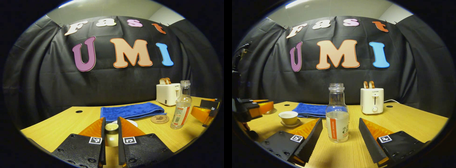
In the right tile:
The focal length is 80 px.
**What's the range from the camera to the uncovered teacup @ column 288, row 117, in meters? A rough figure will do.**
0.20 m

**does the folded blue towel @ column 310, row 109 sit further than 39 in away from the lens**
no

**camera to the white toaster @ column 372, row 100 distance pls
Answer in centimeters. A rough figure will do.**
38 cm

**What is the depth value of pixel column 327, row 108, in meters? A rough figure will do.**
0.17 m

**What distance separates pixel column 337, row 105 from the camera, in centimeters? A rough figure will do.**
17 cm

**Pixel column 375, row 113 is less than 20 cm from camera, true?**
no

